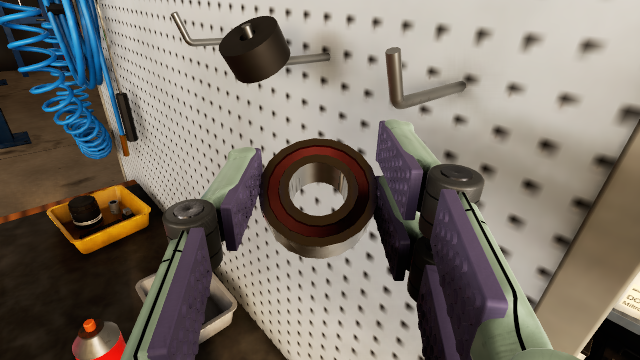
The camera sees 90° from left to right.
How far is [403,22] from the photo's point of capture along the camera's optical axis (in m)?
0.254

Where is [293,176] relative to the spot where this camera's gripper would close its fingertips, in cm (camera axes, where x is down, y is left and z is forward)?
(-0.4, 1.1, 1.4)

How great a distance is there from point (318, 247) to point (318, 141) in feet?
0.164

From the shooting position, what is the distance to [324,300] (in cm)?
47.8

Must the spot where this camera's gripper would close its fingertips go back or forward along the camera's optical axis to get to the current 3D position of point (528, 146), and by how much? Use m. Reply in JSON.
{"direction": "forward", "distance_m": 0.086}

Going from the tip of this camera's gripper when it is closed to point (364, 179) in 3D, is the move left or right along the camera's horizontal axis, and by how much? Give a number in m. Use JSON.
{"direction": "right", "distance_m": 0.020}

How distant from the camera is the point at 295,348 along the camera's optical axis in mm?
613

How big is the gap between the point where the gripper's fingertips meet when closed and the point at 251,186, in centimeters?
2.6

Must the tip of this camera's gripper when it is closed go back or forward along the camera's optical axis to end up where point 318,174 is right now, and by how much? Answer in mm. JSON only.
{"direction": "forward", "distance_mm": 26}

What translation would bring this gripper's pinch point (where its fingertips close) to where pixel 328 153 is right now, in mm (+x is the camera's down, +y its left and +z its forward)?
(-15, -5, 19)

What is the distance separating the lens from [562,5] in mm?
182

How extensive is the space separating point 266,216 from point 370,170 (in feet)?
0.163

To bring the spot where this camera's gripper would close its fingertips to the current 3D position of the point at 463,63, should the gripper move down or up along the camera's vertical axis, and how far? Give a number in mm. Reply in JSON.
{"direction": "up", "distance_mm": 85}

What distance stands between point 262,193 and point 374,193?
0.048 meters

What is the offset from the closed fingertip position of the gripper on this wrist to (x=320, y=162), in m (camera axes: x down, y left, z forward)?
(-0.010, -0.001, 0.016)

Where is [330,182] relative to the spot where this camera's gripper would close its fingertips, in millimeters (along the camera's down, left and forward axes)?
(-1, -6, 30)

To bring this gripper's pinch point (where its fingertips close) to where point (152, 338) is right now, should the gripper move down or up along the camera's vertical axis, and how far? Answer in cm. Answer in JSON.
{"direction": "down", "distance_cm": 2.7}

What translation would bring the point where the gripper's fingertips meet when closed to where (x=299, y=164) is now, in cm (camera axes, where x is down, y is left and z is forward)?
(-0.9, 0.9, 1.5)

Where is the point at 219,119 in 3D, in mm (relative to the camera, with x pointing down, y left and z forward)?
(-102, 170, 548)

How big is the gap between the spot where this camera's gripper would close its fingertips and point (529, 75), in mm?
166
